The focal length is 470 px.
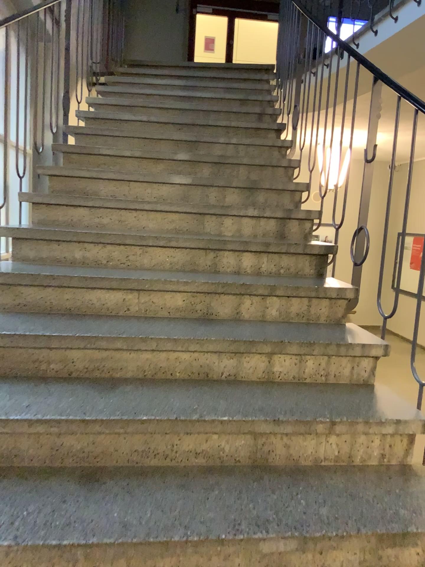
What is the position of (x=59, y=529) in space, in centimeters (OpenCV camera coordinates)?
(-37, 61, 113)

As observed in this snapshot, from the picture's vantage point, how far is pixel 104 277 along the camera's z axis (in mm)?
1976

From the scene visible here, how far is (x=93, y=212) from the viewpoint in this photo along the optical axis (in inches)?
100

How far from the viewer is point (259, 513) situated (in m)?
1.23

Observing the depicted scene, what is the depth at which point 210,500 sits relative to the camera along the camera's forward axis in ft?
4.17

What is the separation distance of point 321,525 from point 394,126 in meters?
1.44

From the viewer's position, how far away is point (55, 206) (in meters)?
2.60

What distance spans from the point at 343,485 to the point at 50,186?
2224 millimetres

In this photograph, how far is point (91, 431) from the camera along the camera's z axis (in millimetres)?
1389

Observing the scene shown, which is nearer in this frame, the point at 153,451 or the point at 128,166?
the point at 153,451

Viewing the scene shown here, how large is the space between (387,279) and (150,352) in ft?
3.17

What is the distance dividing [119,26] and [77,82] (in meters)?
1.64

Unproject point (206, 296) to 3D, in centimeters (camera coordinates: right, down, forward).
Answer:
(-2, 8, 202)

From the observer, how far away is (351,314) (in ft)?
6.79

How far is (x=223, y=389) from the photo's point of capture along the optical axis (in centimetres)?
164

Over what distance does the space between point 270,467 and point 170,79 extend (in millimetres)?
4110

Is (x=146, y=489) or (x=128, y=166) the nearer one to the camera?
(x=146, y=489)

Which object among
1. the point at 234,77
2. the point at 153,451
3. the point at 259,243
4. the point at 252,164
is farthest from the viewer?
the point at 234,77

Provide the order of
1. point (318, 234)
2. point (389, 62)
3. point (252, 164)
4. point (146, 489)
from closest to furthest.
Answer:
point (146, 489), point (318, 234), point (252, 164), point (389, 62)

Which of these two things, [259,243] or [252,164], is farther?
[252,164]

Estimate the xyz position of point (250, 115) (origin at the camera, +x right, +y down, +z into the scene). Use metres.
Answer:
(0.32, -1.34, 3.89)

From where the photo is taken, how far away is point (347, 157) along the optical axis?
2.38 meters

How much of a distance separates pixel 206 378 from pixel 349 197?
1135 millimetres
